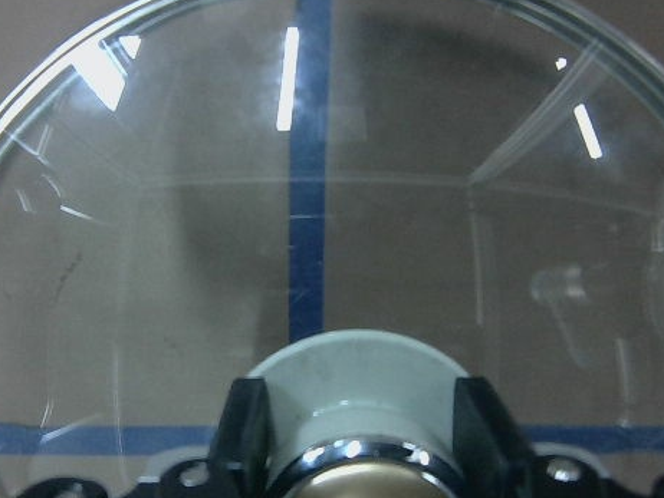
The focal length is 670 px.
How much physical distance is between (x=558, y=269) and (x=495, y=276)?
19mm

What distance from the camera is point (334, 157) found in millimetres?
193

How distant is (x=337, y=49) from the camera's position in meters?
0.188

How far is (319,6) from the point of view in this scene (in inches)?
7.30

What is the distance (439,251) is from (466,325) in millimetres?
24

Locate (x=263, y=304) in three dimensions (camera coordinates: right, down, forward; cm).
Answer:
(-2.1, 1.7, 19.9)

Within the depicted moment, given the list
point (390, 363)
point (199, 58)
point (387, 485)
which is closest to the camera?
point (387, 485)

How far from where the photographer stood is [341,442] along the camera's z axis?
0.127 m

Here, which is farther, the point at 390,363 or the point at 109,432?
the point at 109,432

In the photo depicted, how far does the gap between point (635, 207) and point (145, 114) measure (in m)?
0.144

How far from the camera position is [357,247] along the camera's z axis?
198mm

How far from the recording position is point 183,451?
203mm

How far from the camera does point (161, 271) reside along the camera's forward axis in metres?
0.197

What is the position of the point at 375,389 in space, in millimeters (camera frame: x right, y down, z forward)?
(10, 31, 147)

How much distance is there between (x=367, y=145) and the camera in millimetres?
193

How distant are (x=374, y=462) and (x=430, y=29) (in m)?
0.123

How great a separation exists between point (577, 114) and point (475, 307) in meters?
0.063

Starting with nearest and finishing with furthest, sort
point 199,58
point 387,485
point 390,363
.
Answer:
point 387,485, point 390,363, point 199,58

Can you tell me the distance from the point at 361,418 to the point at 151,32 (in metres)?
0.119

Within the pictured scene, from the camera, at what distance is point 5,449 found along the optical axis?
19.8 centimetres

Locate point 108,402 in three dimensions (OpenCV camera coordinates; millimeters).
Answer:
(-69, 47, 201)

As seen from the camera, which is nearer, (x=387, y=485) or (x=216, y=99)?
(x=387, y=485)

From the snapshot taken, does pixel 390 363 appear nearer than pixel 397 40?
Yes
